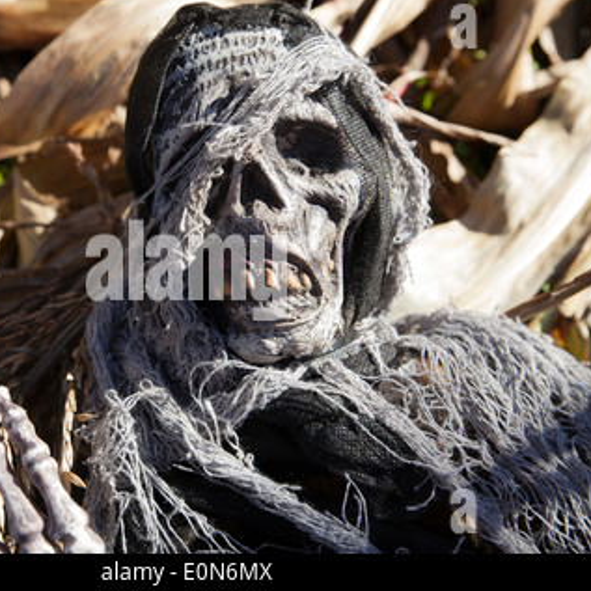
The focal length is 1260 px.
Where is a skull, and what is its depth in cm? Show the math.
Position in the image: (269, 172)
Edges: (206, 8), (332, 343)
Span in the image = √((332 - 206)² + (343 - 8)²) = 358 px
Physical span ≈ 17.0 cm
Depth = focal length × physical span / span in the image = 1260 × 17.0 / 358 = 59.8 cm
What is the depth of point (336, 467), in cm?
58.5
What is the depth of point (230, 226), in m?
0.59
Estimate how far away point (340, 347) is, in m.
0.62
